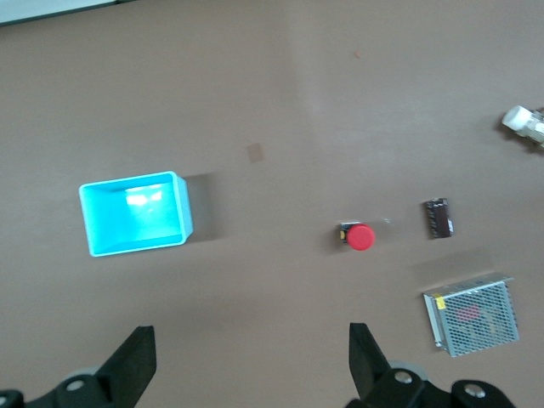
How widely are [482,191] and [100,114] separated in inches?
25.64

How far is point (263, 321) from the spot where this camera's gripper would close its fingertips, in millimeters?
418

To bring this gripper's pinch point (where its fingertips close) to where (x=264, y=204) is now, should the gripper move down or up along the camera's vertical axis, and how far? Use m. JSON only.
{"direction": "up", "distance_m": 0.068}

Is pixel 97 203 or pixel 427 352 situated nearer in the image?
pixel 97 203

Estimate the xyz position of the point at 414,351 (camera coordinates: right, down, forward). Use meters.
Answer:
(0.238, 0.245, 0.557)

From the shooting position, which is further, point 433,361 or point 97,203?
point 433,361

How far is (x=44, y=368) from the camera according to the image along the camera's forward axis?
1.879ft

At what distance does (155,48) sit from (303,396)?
0.641m

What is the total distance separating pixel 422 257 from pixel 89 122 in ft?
1.986

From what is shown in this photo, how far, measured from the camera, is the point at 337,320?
0.558 metres

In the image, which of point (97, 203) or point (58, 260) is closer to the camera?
point (97, 203)

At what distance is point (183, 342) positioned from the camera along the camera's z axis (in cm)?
56.5

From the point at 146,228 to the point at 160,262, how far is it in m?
0.062

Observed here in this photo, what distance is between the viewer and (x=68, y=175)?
55.7cm

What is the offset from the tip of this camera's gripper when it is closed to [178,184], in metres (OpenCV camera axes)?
(-0.136, -0.099, 0.340)

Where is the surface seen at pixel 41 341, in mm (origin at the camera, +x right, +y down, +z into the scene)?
(-408, 234, 571)

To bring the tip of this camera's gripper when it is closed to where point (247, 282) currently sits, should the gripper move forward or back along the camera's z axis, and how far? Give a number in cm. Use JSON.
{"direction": "forward", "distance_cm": 39.4}

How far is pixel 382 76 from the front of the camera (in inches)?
21.17

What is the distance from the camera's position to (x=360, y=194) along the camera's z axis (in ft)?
1.796

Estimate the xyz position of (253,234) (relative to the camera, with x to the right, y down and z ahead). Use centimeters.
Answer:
(-3.5, 4.4, 55.4)

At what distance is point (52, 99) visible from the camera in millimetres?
551

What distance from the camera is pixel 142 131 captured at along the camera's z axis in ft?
1.807

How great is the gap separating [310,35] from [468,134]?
0.307m

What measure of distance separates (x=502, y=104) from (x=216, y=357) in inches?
25.19

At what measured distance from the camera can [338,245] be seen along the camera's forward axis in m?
0.552
